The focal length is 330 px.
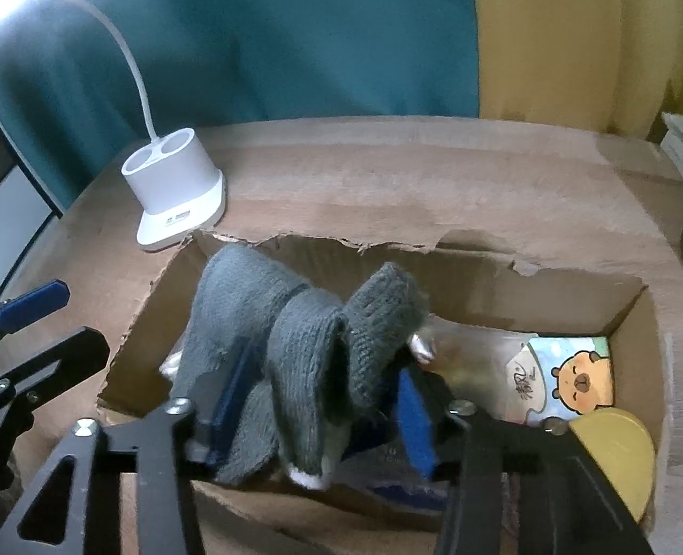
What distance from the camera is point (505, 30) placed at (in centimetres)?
21.8

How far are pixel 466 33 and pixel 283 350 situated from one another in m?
0.33

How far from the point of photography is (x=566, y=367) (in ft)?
0.41

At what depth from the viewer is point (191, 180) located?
29.3 cm

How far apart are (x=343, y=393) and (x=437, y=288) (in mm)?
73

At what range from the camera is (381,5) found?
0.779 ft

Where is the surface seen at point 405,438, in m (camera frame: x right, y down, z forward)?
(0.019, 0.046, 0.085)

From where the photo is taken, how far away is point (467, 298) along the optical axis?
0.15 meters

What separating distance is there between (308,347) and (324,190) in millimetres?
218

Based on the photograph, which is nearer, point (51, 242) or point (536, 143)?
point (536, 143)

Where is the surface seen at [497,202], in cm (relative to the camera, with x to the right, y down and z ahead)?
(12.8, -6.0, 24.3)

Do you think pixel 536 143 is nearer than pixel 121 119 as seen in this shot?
Yes

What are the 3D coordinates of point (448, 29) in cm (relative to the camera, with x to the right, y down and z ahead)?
(11.0, -24.0, 24.3)

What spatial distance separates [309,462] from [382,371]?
0.04 meters

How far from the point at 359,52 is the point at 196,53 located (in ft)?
0.71

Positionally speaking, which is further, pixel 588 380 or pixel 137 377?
pixel 137 377

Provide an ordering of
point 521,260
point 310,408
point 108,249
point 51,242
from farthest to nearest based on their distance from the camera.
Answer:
point 51,242 → point 108,249 → point 521,260 → point 310,408

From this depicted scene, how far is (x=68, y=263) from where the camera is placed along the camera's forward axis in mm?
321

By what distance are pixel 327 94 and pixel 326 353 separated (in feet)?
1.15

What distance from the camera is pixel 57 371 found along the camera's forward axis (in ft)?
0.26

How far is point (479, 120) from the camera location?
0.32 metres

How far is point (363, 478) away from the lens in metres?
0.11

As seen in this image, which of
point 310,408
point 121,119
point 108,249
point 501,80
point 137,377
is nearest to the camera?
point 310,408
